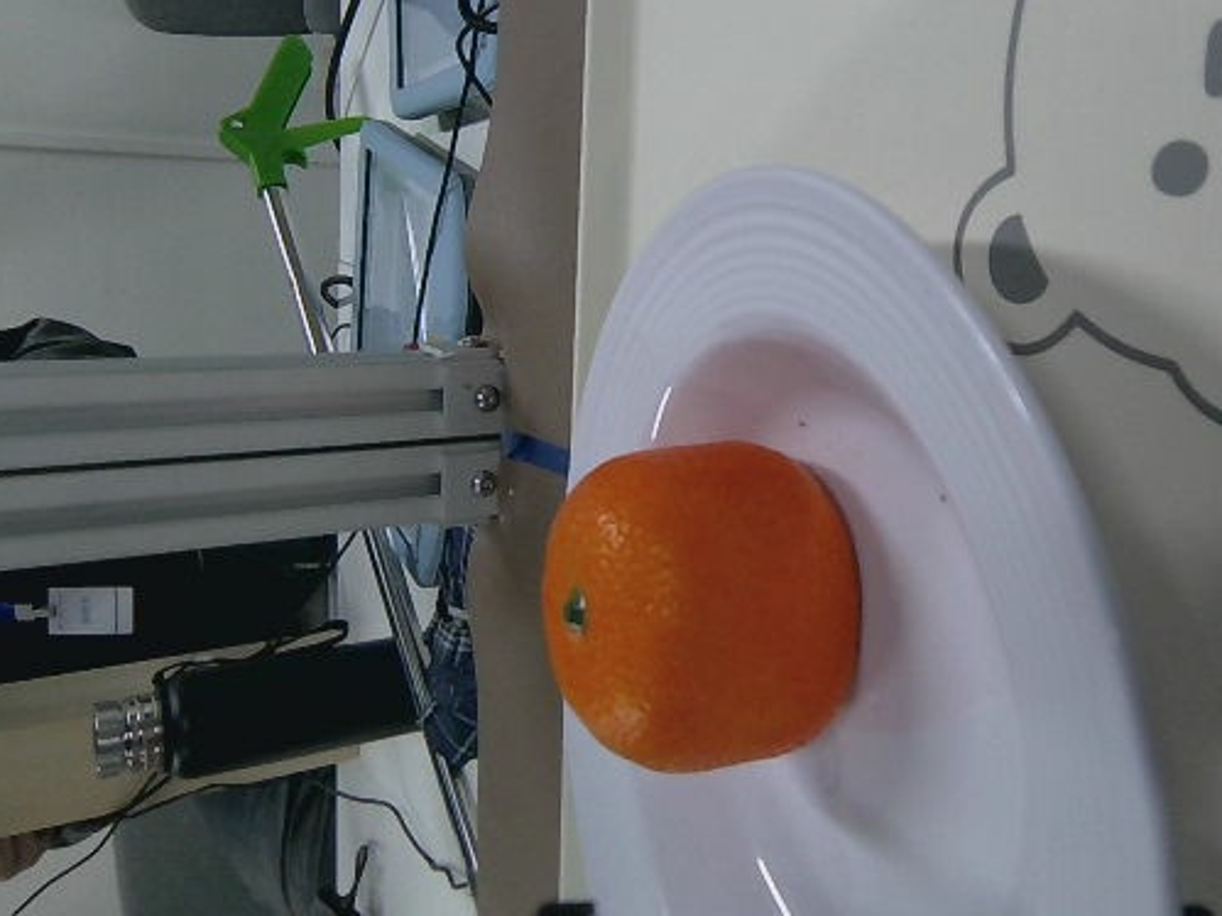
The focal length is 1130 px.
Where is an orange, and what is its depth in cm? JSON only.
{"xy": [704, 566], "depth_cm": 21.5}
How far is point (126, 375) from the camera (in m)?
0.360
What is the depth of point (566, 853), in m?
0.366
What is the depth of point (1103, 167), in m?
0.195
